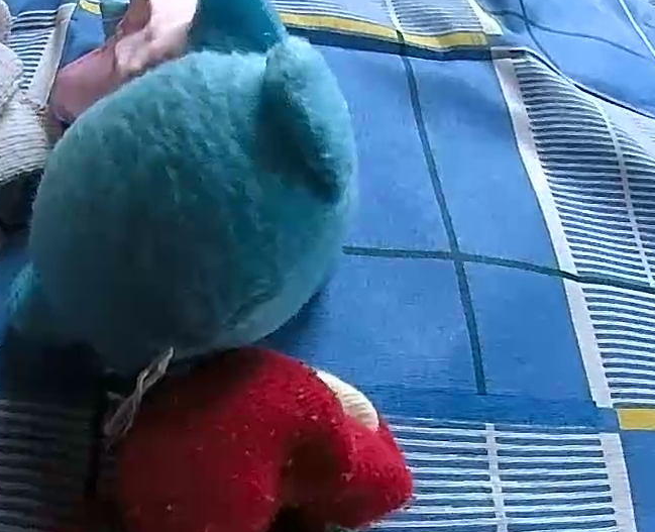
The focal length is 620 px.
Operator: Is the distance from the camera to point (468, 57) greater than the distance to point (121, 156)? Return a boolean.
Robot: true
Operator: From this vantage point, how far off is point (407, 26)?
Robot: Looking through the camera, point (407, 26) is about 25.0 cm away.
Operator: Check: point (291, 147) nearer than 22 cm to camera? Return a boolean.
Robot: true
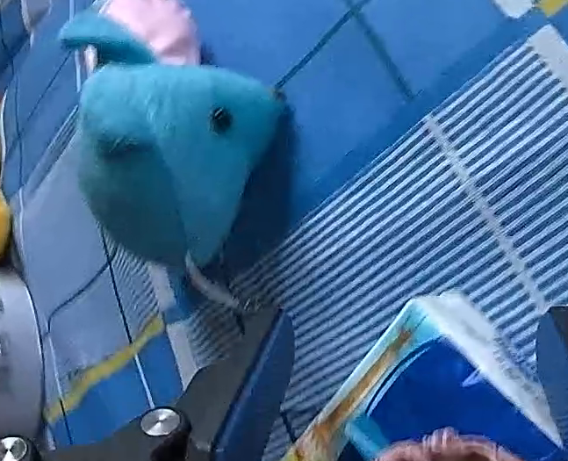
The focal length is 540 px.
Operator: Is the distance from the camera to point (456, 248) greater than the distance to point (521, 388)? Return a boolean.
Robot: true
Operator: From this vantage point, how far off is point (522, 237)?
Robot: Looking through the camera, point (522, 237) is about 12.6 cm away.
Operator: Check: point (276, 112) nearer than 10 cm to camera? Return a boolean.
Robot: false
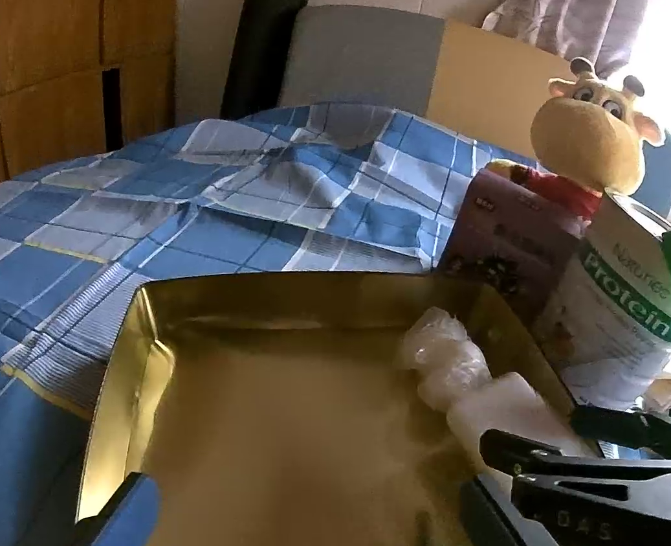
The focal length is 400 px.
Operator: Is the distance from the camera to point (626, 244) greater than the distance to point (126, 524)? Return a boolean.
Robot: true
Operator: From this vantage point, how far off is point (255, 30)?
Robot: Looking through the camera, point (255, 30) is about 98.1 cm away.
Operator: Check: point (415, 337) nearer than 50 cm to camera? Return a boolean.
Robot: true
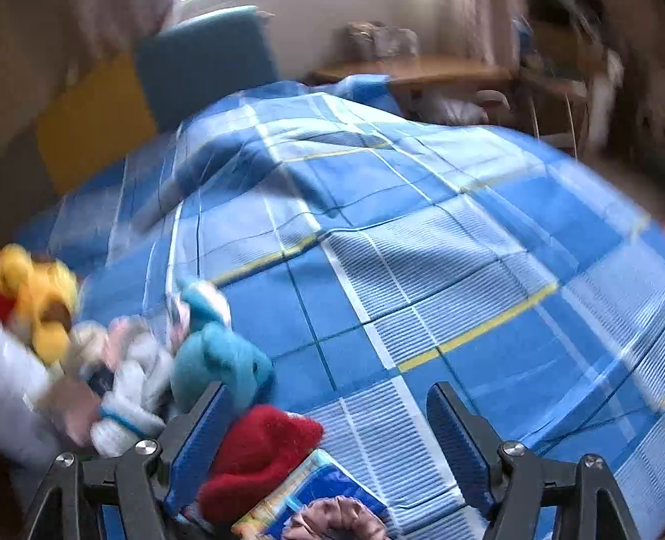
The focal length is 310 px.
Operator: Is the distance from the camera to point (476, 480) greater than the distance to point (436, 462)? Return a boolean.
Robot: false
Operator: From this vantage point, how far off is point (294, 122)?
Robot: Looking through the camera, point (294, 122) is about 47.7 cm away.
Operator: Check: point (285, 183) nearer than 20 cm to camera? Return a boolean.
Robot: false
